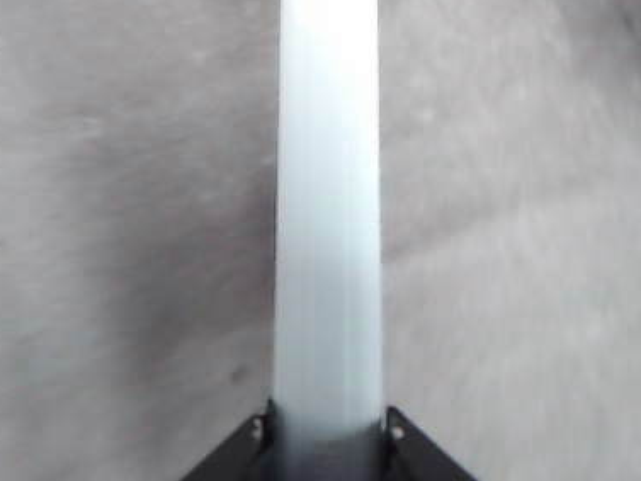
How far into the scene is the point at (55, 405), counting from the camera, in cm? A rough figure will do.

31 cm

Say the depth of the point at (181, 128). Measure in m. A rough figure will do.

0.37 m

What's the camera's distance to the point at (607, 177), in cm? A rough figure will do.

38 cm

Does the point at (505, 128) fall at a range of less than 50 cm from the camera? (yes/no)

yes

